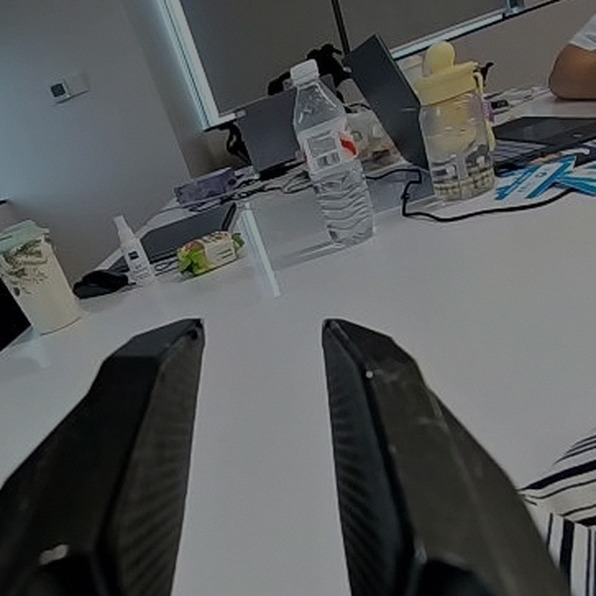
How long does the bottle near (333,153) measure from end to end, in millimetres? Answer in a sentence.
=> In the real world, the longest dimension of the bottle near (333,153) is about 218 mm.
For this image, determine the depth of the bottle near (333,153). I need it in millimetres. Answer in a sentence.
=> The bottle near (333,153) lies at roughly 579 mm from the camera.
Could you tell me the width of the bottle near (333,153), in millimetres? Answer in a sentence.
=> Measured across, the bottle near (333,153) comes to 56 mm.
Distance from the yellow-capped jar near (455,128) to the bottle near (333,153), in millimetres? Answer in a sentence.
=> A straight line from the bottle near (333,153) to the yellow-capped jar near (455,128) would be 161 mm long.
